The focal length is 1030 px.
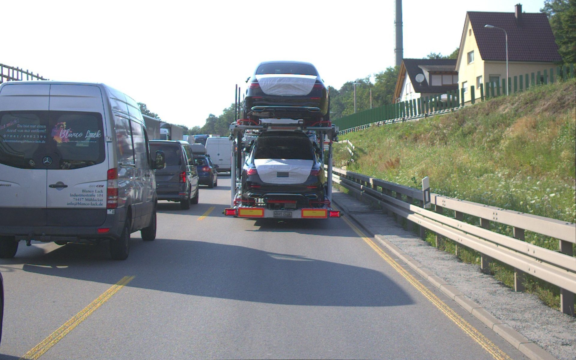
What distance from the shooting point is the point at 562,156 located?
41027mm

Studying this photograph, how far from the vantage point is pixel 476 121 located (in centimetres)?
6039

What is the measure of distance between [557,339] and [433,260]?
682 centimetres

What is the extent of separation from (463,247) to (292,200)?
7.35 m

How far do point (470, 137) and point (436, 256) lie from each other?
41.9m

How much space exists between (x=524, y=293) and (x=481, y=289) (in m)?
0.52

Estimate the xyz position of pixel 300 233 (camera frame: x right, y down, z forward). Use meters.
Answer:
(0.31, 1.20, 21.64)

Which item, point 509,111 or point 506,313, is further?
point 509,111

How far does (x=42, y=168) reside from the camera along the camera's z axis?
550 inches

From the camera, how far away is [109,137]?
1408 cm

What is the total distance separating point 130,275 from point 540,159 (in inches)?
1242

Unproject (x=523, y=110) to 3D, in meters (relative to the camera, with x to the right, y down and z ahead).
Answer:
(12.56, -3.44, 54.30)

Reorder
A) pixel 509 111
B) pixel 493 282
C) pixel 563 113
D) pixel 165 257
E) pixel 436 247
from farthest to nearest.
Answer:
pixel 509 111
pixel 563 113
pixel 436 247
pixel 165 257
pixel 493 282

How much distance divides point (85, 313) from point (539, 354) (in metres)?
4.57

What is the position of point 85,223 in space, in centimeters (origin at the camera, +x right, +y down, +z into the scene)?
(-273, 63, 1401)

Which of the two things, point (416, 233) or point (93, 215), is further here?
point (416, 233)

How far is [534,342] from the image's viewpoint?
8.65 m

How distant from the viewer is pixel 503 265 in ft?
42.0

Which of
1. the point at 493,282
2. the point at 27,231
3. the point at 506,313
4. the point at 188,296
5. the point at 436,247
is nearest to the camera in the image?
the point at 506,313

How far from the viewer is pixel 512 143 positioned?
47221mm

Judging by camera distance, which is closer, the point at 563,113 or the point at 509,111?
the point at 563,113

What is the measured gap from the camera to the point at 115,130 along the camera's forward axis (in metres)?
14.1

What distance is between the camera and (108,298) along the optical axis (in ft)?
37.3
